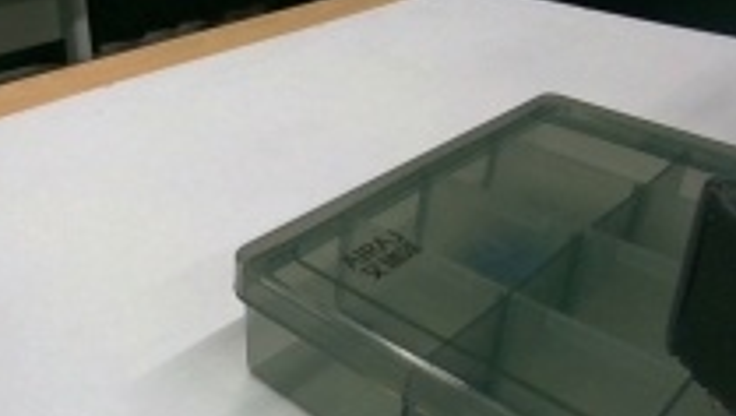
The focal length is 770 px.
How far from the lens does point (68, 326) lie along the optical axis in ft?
0.86

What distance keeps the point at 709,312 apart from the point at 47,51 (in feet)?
6.78

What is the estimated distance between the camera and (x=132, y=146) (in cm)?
39.7

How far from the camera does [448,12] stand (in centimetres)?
67.6

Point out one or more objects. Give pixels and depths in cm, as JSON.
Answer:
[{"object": "box", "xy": [505, 329], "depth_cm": 23.5}]

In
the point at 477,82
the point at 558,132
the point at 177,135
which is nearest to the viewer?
the point at 558,132

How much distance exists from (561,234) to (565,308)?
0.03 meters

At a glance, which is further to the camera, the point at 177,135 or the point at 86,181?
the point at 177,135

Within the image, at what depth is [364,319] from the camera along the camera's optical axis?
211mm

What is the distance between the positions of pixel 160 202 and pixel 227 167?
0.05m

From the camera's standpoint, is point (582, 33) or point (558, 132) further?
point (582, 33)

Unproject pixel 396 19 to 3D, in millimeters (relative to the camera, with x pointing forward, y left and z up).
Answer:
(646, -20, 155)

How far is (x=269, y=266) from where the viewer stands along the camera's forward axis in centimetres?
23.0

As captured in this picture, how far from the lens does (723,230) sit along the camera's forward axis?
0.293 feet

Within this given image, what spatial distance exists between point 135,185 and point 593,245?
0.21m

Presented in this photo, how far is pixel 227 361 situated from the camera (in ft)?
0.83

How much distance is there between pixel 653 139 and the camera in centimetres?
33.9

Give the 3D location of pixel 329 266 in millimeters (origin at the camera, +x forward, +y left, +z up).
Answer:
(234, 13, -18)
